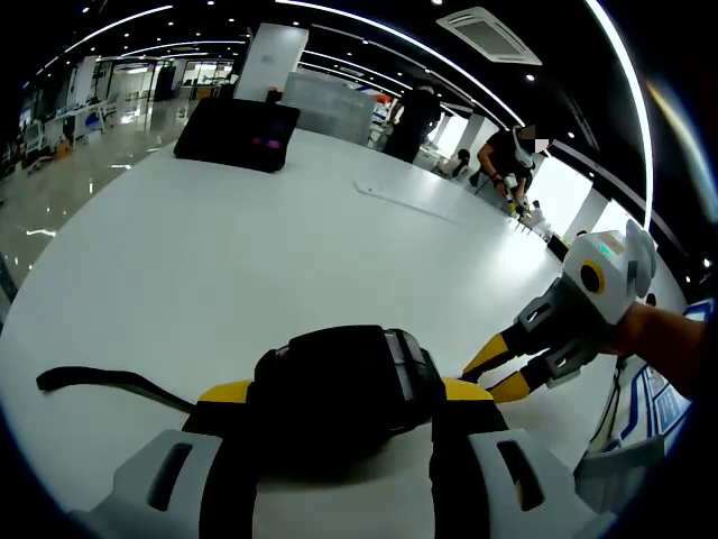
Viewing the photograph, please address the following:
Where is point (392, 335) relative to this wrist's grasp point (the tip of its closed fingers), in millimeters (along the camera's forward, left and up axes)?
(-24, -12, 33)

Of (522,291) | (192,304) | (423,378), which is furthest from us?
(522,291)

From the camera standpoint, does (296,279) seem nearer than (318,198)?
Yes

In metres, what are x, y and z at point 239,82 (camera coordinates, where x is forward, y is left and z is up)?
(3.264, 2.324, 3.871)

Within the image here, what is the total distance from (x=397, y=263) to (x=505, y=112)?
617.9 centimetres

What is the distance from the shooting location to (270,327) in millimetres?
174

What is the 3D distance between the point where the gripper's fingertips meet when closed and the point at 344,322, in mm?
91

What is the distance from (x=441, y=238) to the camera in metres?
0.439

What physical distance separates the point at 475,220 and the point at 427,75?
579.2 centimetres

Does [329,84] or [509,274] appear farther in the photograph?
[329,84]

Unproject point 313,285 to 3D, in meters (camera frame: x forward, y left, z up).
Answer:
(0.226, 0.038, -0.013)

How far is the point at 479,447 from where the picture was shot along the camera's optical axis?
0.163 ft

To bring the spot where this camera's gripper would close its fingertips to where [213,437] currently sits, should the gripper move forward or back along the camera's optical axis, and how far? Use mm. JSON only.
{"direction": "back", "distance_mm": 62}

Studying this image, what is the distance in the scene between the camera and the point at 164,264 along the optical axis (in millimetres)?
171

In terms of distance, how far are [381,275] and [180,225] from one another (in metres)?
0.246

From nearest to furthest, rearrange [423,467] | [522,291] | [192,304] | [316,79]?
[423,467]
[192,304]
[522,291]
[316,79]

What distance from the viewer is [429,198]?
0.649 meters

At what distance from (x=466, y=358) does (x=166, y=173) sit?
508 mm

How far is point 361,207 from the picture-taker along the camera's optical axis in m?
0.406

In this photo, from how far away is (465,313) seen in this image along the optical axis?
0.916 feet

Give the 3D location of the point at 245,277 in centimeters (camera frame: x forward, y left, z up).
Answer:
(20.0, 9.8, -0.5)

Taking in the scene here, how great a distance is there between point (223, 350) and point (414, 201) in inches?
21.04

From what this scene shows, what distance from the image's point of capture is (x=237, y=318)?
16.8cm

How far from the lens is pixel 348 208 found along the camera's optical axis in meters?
0.384

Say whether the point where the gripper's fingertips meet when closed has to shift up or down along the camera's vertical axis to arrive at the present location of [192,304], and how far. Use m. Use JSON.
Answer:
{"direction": "up", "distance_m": 0.032}

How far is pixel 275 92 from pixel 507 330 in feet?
17.576

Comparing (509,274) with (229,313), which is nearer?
(229,313)
